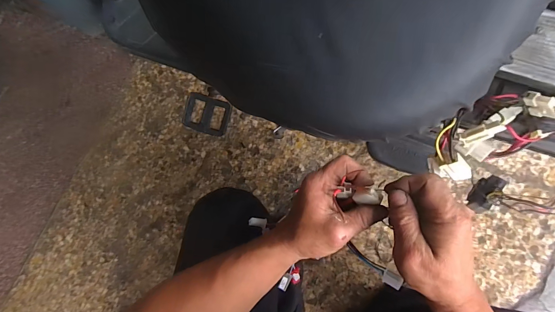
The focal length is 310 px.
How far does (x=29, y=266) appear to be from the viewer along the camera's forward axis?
2.789ft

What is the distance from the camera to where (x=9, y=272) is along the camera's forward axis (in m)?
0.855

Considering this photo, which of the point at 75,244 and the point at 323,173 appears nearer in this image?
the point at 323,173

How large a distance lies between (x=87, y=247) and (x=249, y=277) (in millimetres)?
717

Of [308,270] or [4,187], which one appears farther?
[4,187]

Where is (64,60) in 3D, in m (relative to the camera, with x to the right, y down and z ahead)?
(-0.639, -0.287, 0.916)

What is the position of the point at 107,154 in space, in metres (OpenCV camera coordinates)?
(-0.484, -0.005, 0.868)

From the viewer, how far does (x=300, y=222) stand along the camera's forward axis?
0.308m

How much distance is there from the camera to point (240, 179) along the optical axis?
2.686 ft

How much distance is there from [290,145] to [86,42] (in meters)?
0.679

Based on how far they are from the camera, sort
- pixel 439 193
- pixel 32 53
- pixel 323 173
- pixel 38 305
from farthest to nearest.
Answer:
pixel 32 53
pixel 38 305
pixel 323 173
pixel 439 193

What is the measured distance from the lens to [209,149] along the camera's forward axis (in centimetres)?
84.2

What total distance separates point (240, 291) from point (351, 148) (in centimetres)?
53.7

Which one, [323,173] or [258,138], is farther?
[258,138]

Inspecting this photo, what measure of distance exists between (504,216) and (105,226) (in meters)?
1.013

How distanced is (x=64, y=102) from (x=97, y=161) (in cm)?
22.1

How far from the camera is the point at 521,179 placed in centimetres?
71.4

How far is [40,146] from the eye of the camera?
91.3 cm

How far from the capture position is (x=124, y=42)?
0.674m

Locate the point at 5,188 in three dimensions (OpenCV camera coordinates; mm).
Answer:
(-778, 92, 873)

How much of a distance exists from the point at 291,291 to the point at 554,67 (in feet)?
1.709

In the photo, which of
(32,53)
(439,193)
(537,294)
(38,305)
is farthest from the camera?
(32,53)

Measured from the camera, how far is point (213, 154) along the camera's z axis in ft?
2.756
